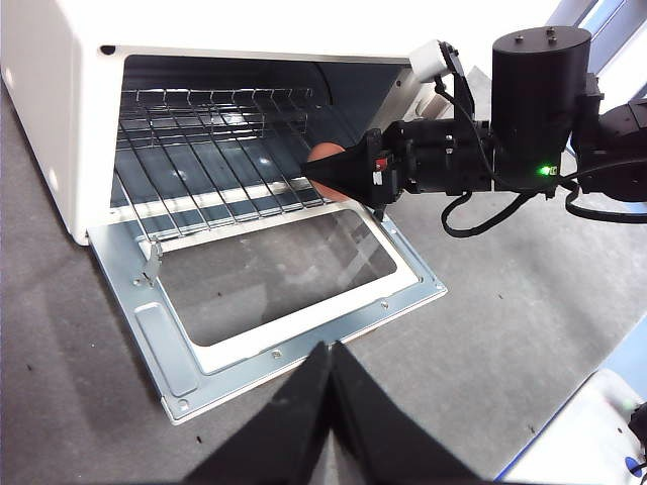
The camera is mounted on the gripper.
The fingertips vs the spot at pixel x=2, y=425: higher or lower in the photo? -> Higher.
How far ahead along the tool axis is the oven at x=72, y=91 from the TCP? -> 174 millimeters.
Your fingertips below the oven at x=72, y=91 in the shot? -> Yes.
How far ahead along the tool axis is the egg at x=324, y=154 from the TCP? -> 342 millimeters.
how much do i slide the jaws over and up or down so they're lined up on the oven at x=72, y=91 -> Left by 150 millimeters / up by 60 millimeters.
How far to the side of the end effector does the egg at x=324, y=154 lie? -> Left by 8 millimeters.
